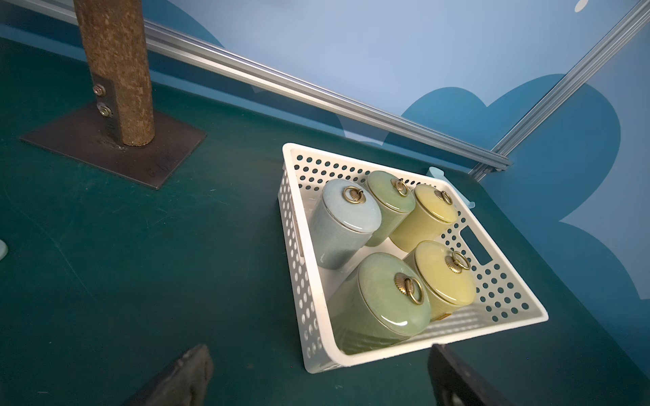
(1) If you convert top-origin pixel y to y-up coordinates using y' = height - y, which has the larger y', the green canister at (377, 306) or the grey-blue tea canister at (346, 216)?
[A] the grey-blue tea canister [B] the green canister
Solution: [A]
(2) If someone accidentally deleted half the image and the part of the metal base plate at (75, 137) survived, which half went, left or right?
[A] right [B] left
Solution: [A]
